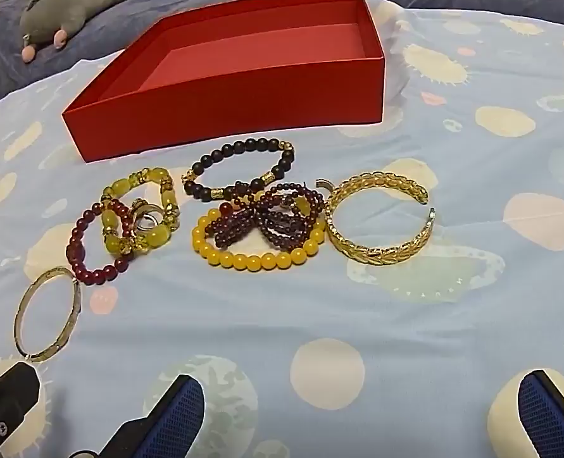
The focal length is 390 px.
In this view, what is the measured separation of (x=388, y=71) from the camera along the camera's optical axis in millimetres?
303

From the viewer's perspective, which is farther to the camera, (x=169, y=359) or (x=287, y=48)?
(x=287, y=48)

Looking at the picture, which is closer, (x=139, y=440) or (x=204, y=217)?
(x=139, y=440)

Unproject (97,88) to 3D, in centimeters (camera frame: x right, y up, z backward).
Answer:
(-16.9, 12.7, -30.9)

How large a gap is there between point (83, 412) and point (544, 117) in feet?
1.152

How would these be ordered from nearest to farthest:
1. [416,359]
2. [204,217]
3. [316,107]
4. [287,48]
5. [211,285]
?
[416,359] → [211,285] → [204,217] → [316,107] → [287,48]

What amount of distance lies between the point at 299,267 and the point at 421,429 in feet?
0.305

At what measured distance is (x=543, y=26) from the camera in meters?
0.404

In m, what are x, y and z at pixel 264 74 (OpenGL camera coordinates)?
(-0.014, 0.098, -0.239)

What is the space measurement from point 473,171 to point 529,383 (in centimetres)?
15.1

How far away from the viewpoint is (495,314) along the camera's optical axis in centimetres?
14.7

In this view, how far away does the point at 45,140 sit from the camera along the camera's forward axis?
358mm

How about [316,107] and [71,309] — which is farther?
[316,107]

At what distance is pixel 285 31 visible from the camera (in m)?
0.423

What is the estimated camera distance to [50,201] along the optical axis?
0.900 feet

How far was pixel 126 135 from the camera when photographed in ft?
0.907

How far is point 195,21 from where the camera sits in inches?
16.83

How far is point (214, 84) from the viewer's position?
245 millimetres

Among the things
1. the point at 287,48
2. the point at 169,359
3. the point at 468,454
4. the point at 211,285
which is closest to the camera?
the point at 468,454

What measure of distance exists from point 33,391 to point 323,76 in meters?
0.234

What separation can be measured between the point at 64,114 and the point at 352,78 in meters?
0.216

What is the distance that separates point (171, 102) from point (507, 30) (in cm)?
40.4

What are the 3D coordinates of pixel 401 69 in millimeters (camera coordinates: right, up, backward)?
(92, 135, -296)
